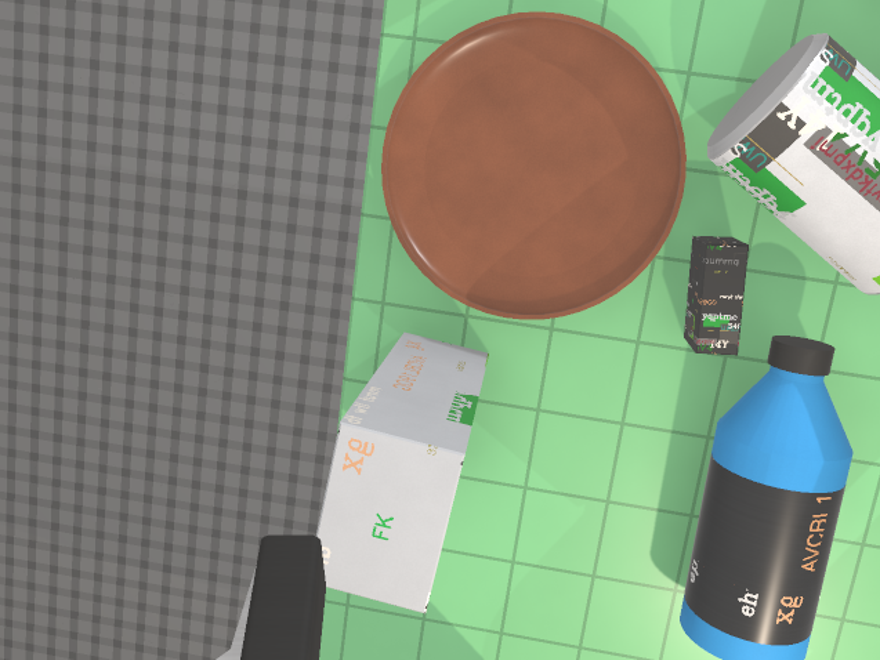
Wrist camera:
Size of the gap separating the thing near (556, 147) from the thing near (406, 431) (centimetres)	2.5
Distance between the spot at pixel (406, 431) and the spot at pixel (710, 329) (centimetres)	18.1
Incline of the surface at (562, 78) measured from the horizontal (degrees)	0
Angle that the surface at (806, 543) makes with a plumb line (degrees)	71
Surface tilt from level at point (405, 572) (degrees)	0
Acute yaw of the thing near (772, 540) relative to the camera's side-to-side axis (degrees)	84
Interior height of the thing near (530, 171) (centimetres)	1.1
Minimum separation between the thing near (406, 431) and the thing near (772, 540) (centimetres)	12.6
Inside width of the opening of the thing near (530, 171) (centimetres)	15.4
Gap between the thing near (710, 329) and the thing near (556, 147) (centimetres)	1.4
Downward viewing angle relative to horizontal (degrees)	76
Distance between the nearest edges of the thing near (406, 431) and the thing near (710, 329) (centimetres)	10.8
